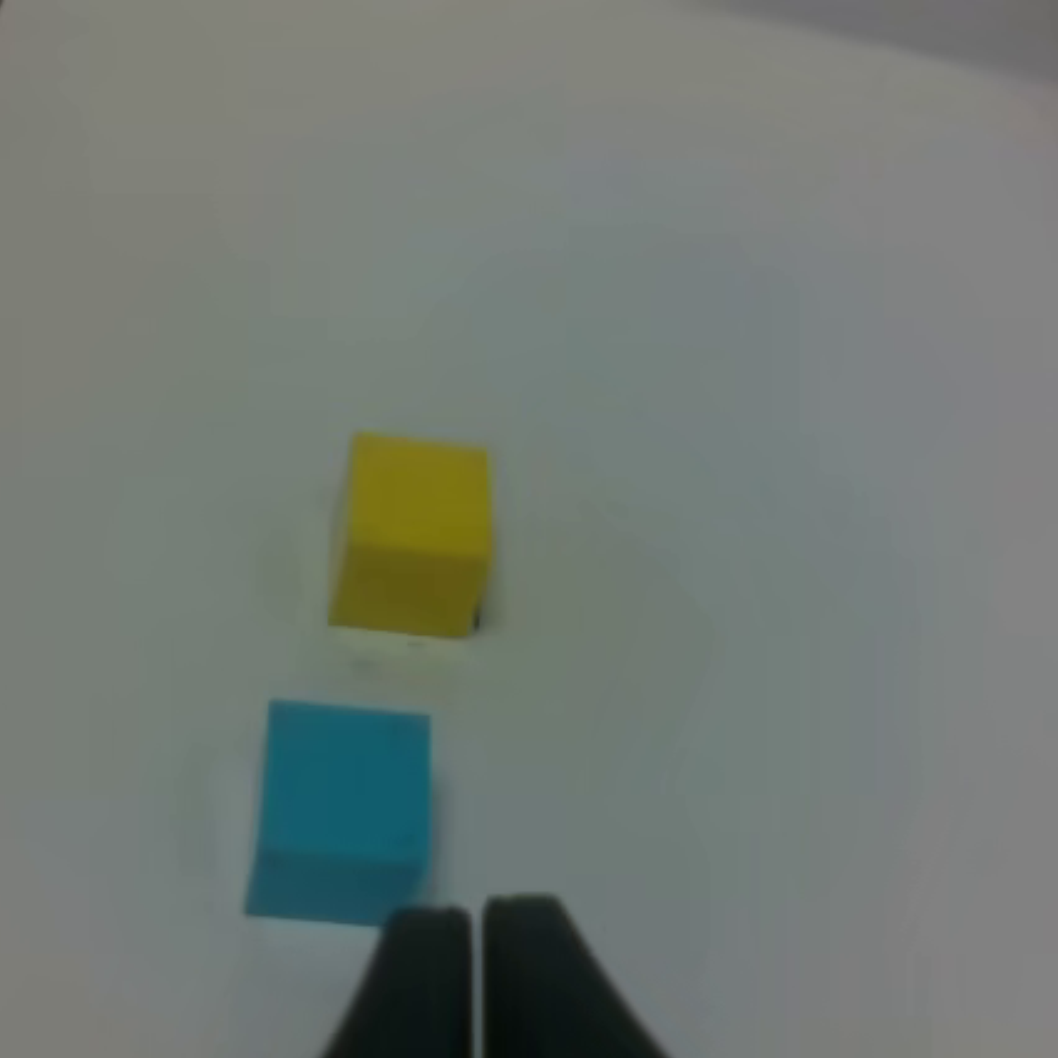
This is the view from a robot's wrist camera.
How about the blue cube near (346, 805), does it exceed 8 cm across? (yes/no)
No

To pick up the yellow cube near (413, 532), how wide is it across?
4.1 cm

